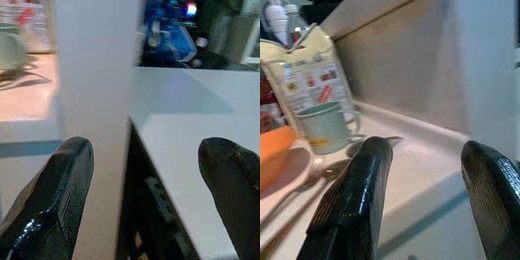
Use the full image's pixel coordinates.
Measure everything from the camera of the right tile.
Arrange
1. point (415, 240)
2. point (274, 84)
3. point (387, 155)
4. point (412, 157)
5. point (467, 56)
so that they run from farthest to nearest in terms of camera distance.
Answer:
point (274, 84) > point (412, 157) > point (415, 240) > point (467, 56) > point (387, 155)

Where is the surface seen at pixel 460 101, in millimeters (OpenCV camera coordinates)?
(82, -33, 251)

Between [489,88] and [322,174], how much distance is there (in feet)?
0.84

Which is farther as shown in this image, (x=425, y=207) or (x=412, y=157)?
(x=412, y=157)

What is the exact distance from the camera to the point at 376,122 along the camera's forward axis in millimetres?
498

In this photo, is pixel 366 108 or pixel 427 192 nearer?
pixel 427 192

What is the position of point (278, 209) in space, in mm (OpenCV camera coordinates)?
(-134, 96, 277)

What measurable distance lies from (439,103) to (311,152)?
26.7 centimetres

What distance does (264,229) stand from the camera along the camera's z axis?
24.8cm

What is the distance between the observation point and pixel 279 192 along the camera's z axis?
0.32 m

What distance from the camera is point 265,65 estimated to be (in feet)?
1.56

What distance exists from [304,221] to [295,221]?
0.035 ft

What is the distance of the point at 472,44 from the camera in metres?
0.23

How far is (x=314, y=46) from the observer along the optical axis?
0.52m

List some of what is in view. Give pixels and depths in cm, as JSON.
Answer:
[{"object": "pale green mug", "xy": [322, 127], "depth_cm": 39.2}, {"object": "printed carton", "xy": [306, 86], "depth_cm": 49.1}]

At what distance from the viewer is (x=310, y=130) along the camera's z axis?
39.4 cm

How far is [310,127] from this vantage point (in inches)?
15.41

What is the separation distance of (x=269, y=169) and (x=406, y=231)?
20.2 centimetres
